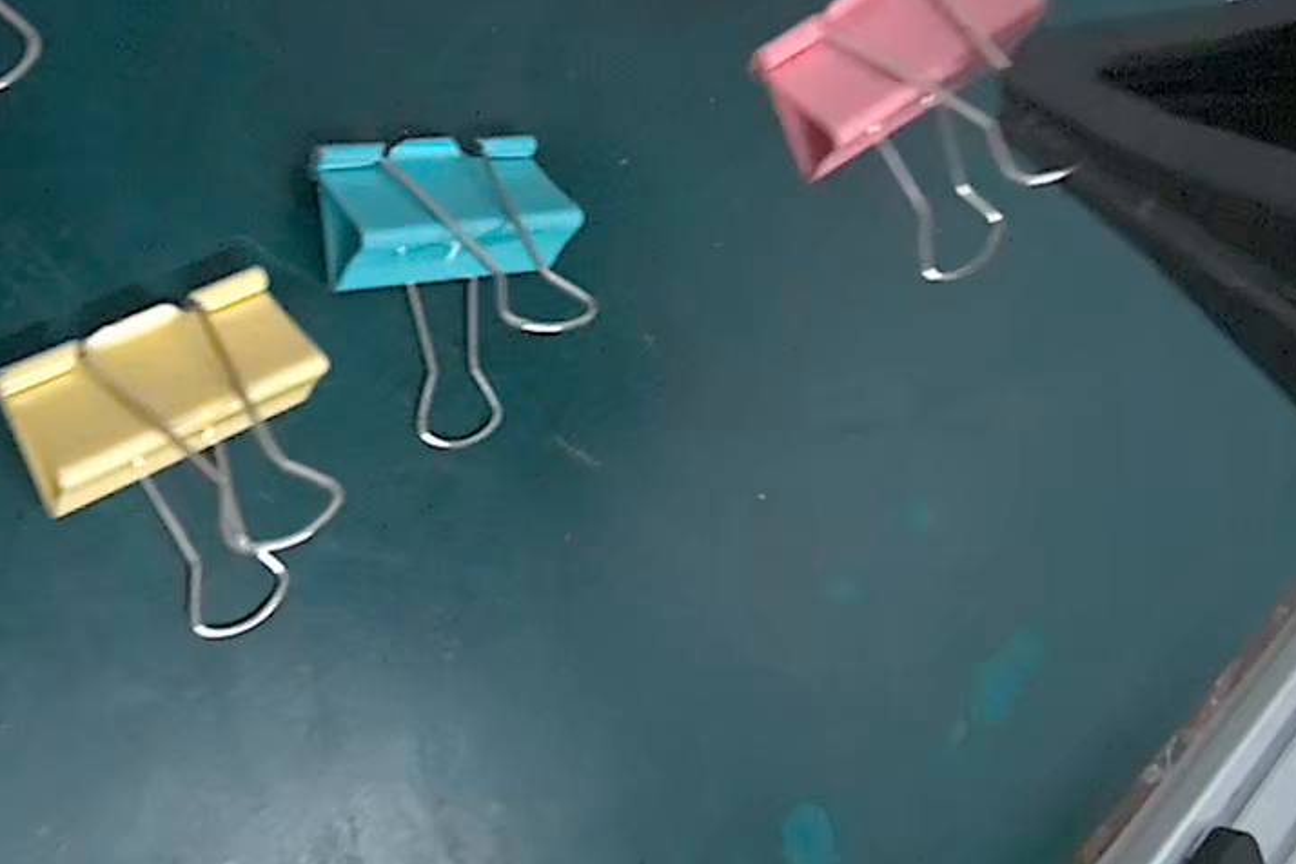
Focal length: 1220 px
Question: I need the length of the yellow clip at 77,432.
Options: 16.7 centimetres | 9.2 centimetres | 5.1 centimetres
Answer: 5.1 centimetres

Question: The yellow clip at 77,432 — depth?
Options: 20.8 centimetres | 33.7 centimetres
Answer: 20.8 centimetres

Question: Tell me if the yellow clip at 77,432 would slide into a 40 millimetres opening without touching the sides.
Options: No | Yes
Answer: Yes

